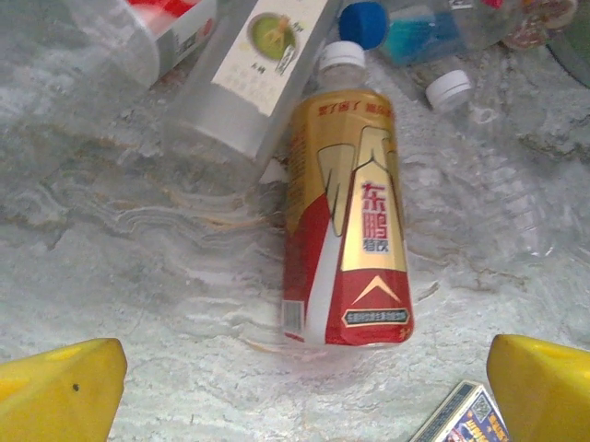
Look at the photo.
If the goal is to get the blue-capped bottle seen at <427, 29> farther from the photo's vertical midline, should I tap its left or right side?
left
If you index the photo as a matrix with rows counted from the top, does the red-and-gold labelled bottle seen at <347, 285> sit in an earlier row than the blue-capped bottle seen at <427, 29>?
no
